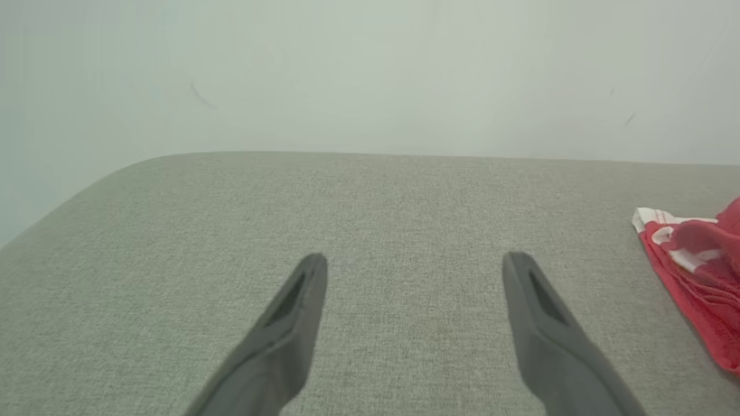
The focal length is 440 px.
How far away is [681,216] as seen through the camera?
0.320 metres

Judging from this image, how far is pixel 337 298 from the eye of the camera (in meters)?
0.260

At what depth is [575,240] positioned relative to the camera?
295 millimetres

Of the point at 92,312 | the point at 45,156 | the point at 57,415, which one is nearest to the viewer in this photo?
the point at 57,415

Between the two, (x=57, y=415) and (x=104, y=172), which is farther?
(x=104, y=172)

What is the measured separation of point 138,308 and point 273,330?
225 millimetres

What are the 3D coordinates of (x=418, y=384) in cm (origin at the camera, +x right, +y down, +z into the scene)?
(2.4, 8.6, 20.4)

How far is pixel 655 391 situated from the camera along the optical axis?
0.190 m

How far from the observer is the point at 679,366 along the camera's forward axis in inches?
7.85

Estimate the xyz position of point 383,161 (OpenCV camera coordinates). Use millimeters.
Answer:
(14, -46, 449)

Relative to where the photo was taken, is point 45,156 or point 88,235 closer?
point 88,235

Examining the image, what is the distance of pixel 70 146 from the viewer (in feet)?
2.313

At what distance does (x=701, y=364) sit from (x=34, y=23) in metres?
0.817

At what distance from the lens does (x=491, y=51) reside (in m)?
0.582

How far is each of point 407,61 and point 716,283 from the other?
468mm

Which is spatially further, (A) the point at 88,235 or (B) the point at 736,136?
(B) the point at 736,136

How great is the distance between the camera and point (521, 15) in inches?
21.97

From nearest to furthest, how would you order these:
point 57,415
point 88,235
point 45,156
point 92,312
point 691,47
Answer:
point 57,415
point 92,312
point 88,235
point 691,47
point 45,156

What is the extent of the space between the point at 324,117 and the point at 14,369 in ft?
1.576

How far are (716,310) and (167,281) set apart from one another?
1.081ft

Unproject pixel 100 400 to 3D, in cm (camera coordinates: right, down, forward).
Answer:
(-13.2, 9.4, 21.2)

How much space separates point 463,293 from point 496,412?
79 mm

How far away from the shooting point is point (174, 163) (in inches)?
19.06
